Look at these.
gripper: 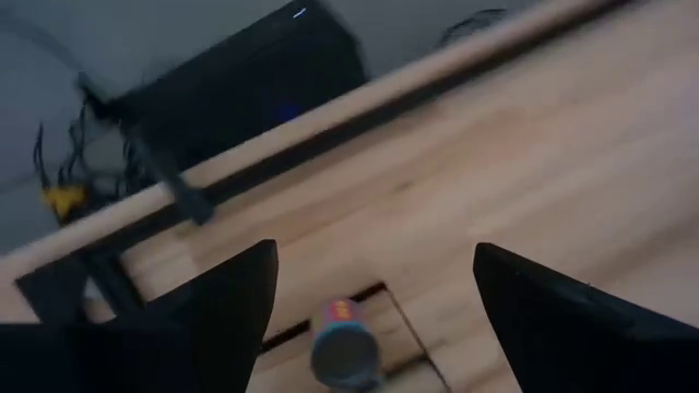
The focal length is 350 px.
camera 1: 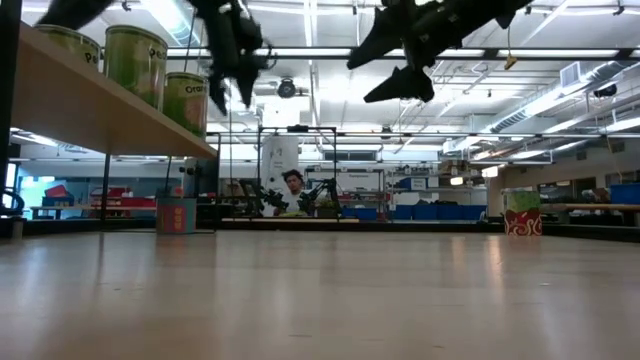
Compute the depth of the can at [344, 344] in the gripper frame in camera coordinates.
30.7 cm
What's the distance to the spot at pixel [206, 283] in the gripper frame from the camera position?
7.4 cm
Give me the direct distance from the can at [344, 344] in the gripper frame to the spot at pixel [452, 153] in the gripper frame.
21.2 cm
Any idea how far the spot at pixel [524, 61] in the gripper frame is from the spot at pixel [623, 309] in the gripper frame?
35.5 cm
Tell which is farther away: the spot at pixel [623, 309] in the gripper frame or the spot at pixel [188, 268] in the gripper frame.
the spot at pixel [188, 268] in the gripper frame
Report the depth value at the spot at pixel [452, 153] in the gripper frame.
36.1 cm
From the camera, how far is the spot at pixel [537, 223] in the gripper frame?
38.3 cm
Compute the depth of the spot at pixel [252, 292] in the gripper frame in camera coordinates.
8.3 cm
